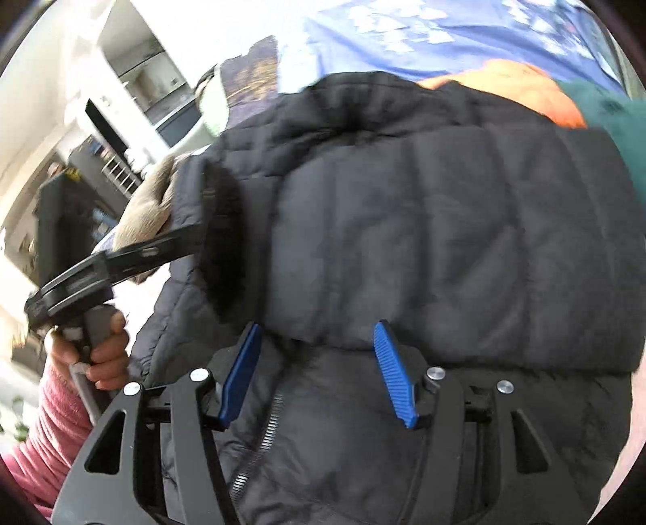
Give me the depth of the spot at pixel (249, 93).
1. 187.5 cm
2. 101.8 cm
2
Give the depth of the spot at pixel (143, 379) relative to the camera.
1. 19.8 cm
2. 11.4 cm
1
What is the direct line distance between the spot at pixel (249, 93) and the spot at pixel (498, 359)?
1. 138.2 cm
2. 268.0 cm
1
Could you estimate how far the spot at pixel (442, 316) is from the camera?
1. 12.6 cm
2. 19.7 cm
1
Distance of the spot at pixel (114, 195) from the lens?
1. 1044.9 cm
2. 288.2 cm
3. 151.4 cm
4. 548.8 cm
2
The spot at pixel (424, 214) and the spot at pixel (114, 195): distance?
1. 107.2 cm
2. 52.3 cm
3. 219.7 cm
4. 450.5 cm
4
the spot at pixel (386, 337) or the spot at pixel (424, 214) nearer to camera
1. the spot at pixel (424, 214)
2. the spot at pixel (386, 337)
2
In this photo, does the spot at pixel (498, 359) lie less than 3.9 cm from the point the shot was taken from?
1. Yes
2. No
2
